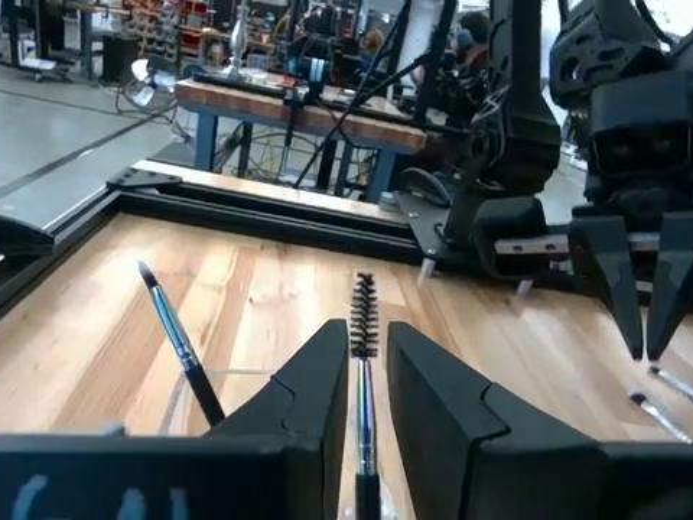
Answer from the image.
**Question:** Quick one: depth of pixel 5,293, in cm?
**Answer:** It's roughly 28.0 centimeters from the lens.

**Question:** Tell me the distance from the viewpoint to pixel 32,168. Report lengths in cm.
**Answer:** About 253.5 centimeters from the camera.

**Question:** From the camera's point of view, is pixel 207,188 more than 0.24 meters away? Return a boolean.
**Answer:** true

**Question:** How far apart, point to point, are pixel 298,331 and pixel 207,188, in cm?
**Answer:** The distance is about 24.3 centimeters.

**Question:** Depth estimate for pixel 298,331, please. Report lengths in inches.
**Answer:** 13.3 inches, roughly.

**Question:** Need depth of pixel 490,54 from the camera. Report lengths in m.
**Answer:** Roughly 0.478 meters.

